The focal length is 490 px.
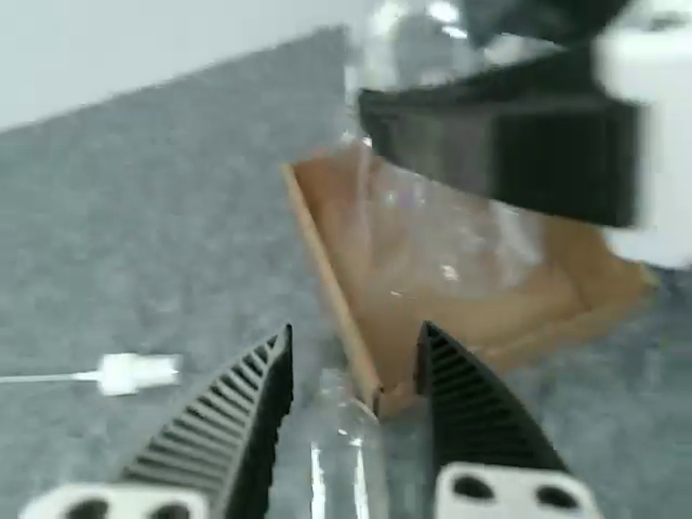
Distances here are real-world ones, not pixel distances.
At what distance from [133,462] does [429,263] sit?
0.278 m

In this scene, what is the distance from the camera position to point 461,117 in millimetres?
86

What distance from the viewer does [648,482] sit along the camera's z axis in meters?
0.249

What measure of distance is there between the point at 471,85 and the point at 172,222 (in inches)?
14.71

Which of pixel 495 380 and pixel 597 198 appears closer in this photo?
pixel 597 198

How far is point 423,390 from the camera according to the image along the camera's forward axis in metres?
0.106

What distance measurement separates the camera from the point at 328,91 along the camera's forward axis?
0.493 meters

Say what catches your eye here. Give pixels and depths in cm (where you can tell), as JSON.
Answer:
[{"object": "clear bottle", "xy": [341, 460]}, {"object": "cardboard box", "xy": [433, 297], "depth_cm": 33.1}]

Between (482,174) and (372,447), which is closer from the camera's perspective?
(482,174)

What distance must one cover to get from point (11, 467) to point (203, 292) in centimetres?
16.5

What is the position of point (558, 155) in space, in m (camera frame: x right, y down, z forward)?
(0.032, -0.017, 0.074)

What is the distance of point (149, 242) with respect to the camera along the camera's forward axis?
409 mm

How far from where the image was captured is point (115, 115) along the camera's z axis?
0.492 m

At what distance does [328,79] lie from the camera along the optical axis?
0.501 m

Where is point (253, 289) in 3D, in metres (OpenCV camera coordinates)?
(-0.070, 0.018, 0.374)

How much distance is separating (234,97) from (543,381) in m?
0.392

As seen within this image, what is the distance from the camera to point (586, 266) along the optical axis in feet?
1.008

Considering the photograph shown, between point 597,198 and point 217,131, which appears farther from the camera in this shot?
point 217,131
